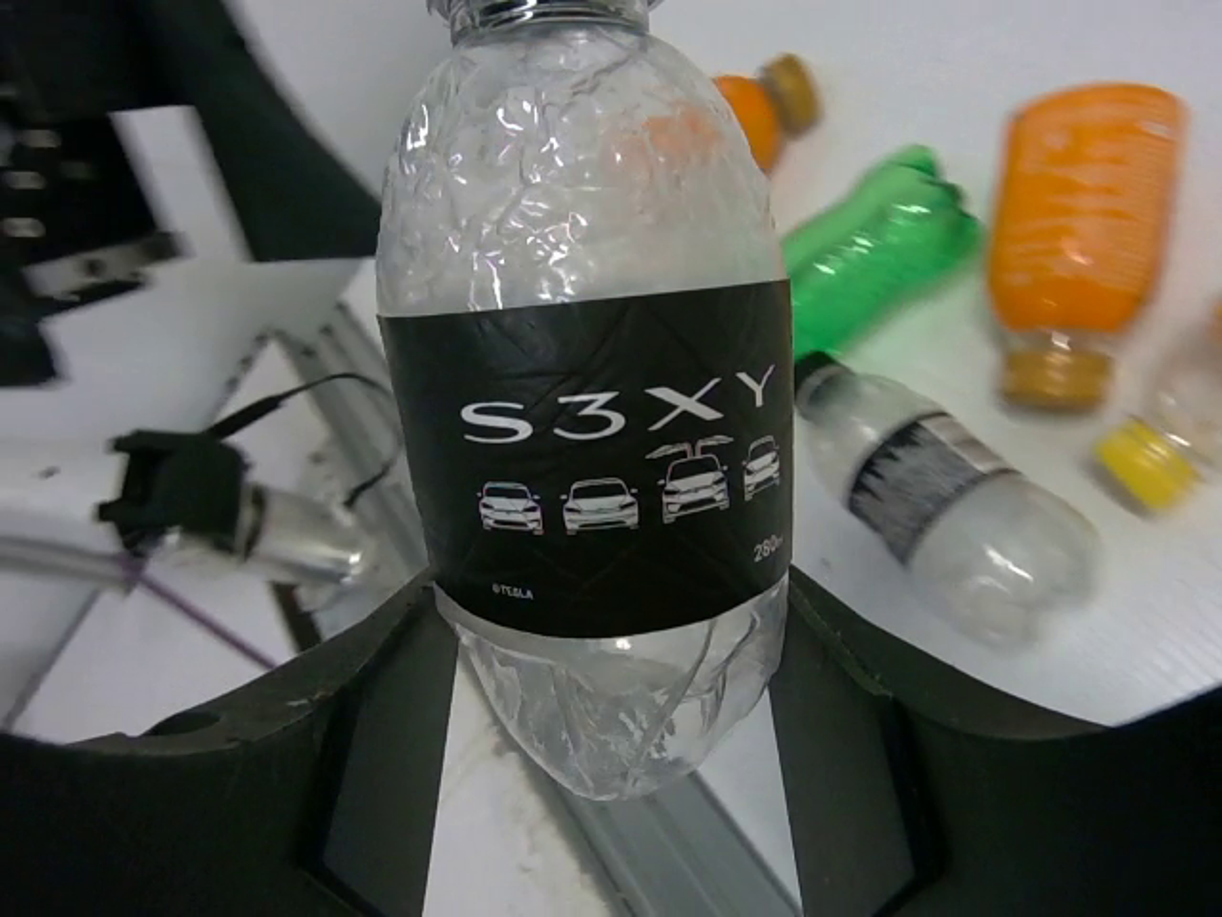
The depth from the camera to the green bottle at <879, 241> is 0.348 metres.
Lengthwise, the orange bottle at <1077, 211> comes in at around 0.122 metres.
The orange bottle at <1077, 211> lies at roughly 0.281 metres from the camera.
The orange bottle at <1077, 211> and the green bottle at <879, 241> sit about 0.086 metres from each other.
